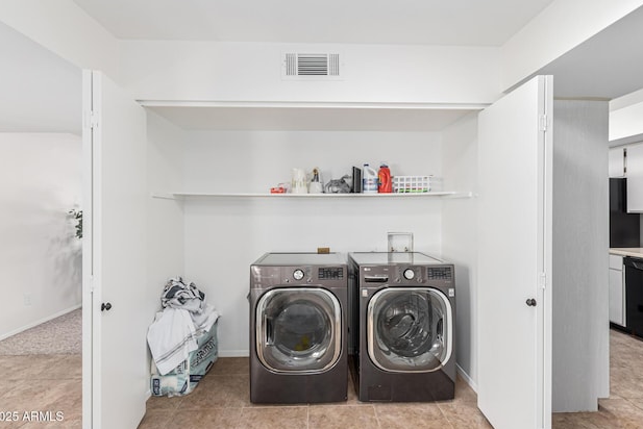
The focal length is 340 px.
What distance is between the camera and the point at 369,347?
239 centimetres

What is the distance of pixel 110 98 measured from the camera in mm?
1796

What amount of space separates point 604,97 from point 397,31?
5.06ft

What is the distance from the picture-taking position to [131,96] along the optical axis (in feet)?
6.80

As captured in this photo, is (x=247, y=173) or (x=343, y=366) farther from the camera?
(x=247, y=173)

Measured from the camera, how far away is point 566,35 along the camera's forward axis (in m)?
1.72

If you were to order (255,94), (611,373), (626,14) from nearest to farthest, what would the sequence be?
(626,14) < (255,94) < (611,373)

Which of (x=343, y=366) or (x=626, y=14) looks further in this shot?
(x=343, y=366)

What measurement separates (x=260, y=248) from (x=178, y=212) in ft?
2.55

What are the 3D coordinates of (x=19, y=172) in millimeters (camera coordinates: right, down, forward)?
(-2524, -353, 2859)

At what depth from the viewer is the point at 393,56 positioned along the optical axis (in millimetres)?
2270

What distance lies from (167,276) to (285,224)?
1.08m

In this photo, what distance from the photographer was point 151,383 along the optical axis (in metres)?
2.50

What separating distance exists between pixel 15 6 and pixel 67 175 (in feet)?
5.32

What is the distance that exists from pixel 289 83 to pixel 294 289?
139 centimetres

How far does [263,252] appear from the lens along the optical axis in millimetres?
3171

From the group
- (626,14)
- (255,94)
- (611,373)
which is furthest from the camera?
(611,373)

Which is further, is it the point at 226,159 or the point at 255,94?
the point at 226,159

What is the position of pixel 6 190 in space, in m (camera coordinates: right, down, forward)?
(-2.65, -0.21, 2.89)

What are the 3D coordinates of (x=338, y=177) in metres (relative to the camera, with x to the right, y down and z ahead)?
(0.15, -0.34, 3.16)

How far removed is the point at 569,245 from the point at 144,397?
2943mm

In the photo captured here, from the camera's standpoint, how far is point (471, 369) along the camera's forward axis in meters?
2.61

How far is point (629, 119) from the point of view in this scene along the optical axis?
11.9 feet
